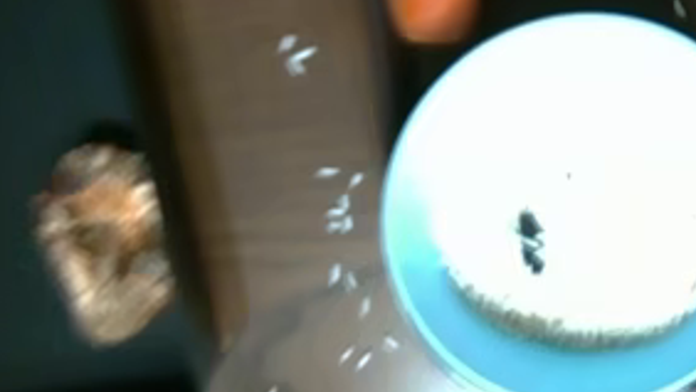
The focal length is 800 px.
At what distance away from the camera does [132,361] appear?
0.999ft

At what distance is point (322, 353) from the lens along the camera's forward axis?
0.296 meters

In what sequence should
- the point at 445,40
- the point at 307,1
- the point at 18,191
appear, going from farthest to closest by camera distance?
the point at 18,191 > the point at 307,1 > the point at 445,40

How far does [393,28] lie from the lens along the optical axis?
27.6 cm

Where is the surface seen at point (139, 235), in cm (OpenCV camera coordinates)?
(-6.6, 1.3, 27.6)

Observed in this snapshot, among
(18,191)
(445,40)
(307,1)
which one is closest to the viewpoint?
(445,40)

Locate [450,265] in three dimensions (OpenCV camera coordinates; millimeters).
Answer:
(35, 23, 269)

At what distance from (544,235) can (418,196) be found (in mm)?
50

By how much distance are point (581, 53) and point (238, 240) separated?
13.7 centimetres

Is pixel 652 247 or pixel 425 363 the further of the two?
pixel 425 363

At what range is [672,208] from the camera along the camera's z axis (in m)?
0.249

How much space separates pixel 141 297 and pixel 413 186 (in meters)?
0.099

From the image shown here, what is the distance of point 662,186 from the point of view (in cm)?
24.8

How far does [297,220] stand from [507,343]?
0.281 feet

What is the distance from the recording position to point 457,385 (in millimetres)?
291

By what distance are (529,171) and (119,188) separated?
0.134m

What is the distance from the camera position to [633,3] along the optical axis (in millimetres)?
260

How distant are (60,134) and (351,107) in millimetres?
100

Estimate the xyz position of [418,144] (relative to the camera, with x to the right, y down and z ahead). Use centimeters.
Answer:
(2.1, -1.5, 23.2)

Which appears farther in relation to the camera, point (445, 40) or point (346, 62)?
point (346, 62)

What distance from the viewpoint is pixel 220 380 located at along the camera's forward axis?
0.303m

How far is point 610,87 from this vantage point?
0.776ft

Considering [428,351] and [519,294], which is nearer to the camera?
[519,294]
